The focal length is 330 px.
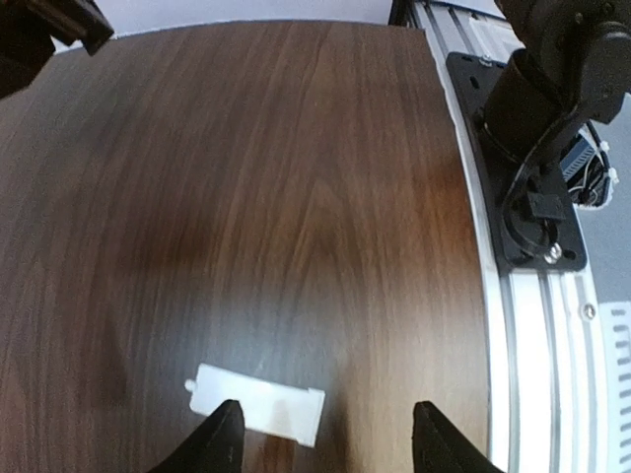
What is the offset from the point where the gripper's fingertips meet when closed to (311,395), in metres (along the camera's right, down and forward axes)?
(-0.007, 0.017, 0.053)

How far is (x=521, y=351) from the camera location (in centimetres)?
15.4

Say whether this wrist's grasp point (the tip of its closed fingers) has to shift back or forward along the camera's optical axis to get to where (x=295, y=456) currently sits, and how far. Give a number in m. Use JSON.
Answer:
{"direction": "forward", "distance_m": 0.040}

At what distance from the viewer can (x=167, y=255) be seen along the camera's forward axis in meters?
0.17

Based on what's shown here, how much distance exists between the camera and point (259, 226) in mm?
179

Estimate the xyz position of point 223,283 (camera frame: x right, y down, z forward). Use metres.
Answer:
(-0.052, 0.019, 0.166)

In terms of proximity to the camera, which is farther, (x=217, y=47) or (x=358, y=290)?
(x=217, y=47)

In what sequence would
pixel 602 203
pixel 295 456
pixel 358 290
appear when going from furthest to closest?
pixel 602 203, pixel 358 290, pixel 295 456

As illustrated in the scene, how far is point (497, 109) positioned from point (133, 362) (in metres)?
0.26

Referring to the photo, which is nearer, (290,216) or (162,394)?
(162,394)

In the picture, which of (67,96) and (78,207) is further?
(67,96)

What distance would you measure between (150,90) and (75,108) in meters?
0.08

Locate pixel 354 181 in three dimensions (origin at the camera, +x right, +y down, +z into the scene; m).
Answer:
(0.018, -0.038, 0.192)

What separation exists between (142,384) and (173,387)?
0.70 inches

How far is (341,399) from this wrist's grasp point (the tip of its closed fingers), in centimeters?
5.6

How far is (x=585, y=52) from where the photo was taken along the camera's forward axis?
9.1 cm

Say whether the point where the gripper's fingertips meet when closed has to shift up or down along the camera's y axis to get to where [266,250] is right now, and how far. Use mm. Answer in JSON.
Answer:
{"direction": "up", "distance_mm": 51}

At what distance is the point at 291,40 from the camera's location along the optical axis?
25.0cm

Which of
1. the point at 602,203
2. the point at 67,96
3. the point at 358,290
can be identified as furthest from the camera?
the point at 67,96

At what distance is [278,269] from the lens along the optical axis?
170 millimetres

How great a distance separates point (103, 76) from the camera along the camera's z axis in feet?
0.77

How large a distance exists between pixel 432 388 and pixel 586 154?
215mm

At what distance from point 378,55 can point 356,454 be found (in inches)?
11.09

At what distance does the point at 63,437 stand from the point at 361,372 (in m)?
0.17

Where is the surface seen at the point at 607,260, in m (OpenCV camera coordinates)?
(0.200, 0.010, 0.175)

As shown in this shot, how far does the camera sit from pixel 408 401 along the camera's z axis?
0.14 m

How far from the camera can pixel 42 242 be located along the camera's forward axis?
16.9 cm
